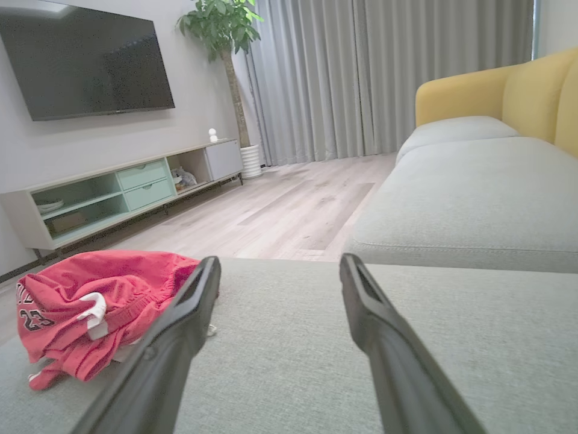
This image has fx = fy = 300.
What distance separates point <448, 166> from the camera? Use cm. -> ~91.3 cm.
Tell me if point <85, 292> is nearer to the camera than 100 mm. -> No.
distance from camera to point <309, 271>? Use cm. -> ~42.8 cm.
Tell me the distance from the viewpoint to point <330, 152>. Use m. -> ~3.784 m.
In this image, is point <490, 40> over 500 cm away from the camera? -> No.
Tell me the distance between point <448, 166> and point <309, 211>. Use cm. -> ~108.0 cm.
